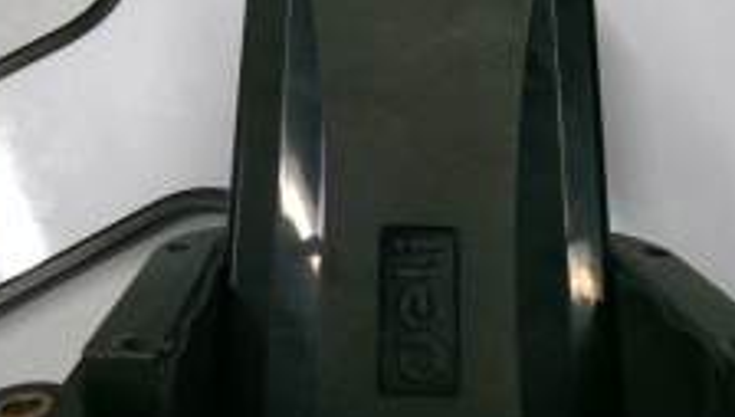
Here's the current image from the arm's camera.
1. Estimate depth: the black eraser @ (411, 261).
As far as I can tell, the black eraser @ (411, 261) is 3.0 inches from the camera.
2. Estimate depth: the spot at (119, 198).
As far as I can tell, the spot at (119, 198) is 4.8 inches from the camera.
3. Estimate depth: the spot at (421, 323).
As far as I can tell, the spot at (421, 323) is 3.0 inches from the camera.
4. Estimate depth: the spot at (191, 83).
As far as I can tell, the spot at (191, 83) is 5.1 inches from the camera.
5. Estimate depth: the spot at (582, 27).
As far as I can tell, the spot at (582, 27) is 3.4 inches from the camera.
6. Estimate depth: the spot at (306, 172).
As far as I can tell, the spot at (306, 172) is 3.1 inches from the camera.
